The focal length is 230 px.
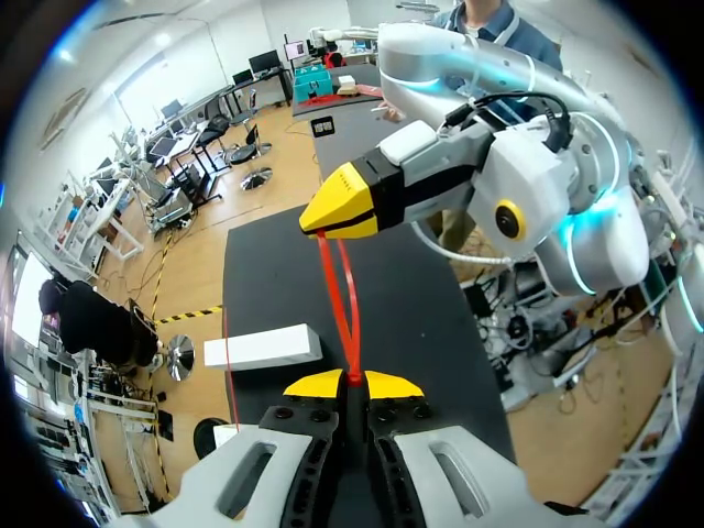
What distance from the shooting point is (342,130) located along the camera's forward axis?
4.841 feet

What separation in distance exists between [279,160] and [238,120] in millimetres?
723

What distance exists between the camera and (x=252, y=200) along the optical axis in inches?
80.98

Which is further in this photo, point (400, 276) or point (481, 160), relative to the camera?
point (400, 276)

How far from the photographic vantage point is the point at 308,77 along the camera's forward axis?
1.428 meters

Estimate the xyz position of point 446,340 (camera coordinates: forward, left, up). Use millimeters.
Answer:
(528, -218, -169)

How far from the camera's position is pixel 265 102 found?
3.411 metres

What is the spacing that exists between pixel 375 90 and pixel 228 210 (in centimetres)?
175.7

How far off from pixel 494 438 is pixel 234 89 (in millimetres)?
4783

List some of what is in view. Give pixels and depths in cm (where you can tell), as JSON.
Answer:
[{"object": "thin red tape", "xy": [350, 303]}, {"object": "white box", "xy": [265, 347], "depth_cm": 45.3}]

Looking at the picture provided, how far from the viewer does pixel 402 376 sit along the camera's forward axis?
1.635ft

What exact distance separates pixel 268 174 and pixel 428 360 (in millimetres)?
2377

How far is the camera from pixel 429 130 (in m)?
0.109

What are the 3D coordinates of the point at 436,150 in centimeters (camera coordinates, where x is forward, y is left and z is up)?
(11.3, -4.4, 6.9)

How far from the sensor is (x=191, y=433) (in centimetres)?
103.6

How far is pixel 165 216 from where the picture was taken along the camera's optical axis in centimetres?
191.1

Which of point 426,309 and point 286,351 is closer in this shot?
point 286,351

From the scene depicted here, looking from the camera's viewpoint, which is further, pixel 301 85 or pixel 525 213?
pixel 301 85
